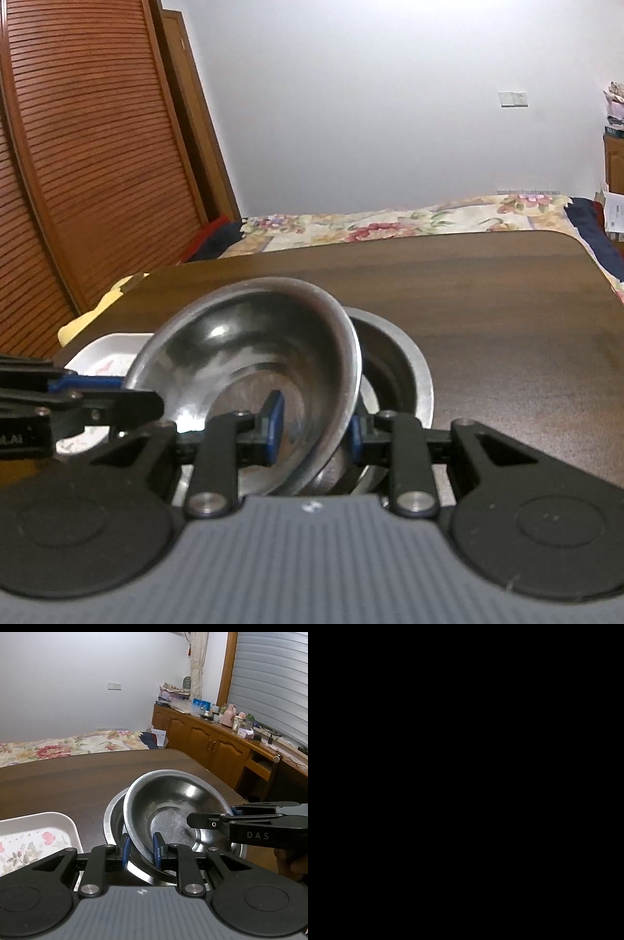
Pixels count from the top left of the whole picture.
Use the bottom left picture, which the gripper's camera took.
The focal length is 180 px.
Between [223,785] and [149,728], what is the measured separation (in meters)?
2.22

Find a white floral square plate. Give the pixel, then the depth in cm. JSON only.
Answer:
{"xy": [23, 845], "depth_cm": 17.2}

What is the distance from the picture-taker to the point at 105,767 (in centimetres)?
40.4

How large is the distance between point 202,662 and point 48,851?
2501 mm

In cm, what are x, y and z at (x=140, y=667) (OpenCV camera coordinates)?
(-14.9, -156.6, 194.5)

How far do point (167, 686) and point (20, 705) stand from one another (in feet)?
6.21

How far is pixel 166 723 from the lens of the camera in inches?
85.17

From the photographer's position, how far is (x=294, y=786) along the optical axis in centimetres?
58.7

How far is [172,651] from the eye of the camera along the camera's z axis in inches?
76.89

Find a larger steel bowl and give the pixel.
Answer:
[113,814]

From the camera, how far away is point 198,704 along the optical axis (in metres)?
1.98

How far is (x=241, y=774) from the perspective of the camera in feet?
4.33

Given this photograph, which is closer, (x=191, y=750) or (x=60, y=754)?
(x=60, y=754)

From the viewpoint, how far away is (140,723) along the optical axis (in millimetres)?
2403

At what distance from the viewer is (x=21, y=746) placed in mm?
1078

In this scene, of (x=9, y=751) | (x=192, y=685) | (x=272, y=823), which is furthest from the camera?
(x=192, y=685)

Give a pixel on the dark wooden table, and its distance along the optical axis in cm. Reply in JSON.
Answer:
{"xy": [47, 793], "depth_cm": 29.0}

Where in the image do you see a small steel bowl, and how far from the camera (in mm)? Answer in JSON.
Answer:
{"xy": [172, 807], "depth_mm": 220}

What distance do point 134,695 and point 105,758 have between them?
2043 mm

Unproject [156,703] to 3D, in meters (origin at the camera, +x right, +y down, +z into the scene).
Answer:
(0.047, -1.163, 2.300)

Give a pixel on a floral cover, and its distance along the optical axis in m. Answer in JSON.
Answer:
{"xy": [59, 748], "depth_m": 1.124}

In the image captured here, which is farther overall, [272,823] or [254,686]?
[254,686]
